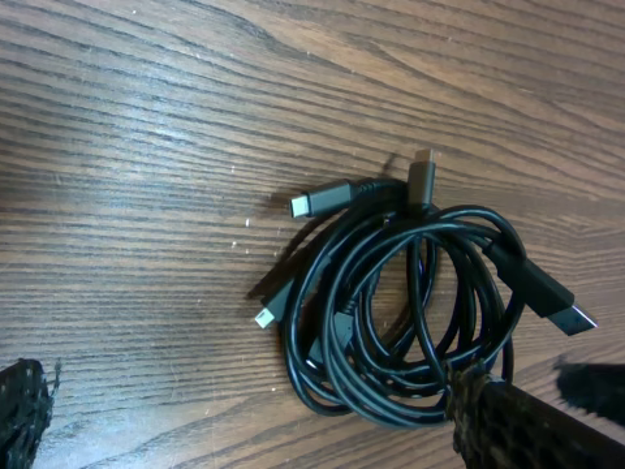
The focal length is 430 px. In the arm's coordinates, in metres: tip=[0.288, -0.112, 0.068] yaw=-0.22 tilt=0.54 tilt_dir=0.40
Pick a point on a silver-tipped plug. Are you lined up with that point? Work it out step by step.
Silver-tipped plug: at (310, 205)
Where the gripper would land: (165, 291)
Gap right in the picture ≈ 0.055 m
Gap up in the picture ≈ 0.034 m
Picture right, in the arm's axes = (cos(yaw), sin(yaw)) = (cos(-0.22), sin(-0.22)) = (0.976, -0.218)
Picture up, in the arm's axes = (-sin(yaw), cos(yaw)) = (0.218, 0.976)
Move = gap right × picture right + gap up × picture up = 0.055 × (0.976, -0.218) + 0.034 × (0.218, 0.976) = (0.061, 0.021) m
Goal = tip + move = (0.288, -0.112) + (0.061, 0.021) = (0.349, -0.091) m
Distance to move = √(0.061² + 0.021²) = 0.065 m
Lined up (within 0.02 m)? 0.065 ≥ 0.02, so no
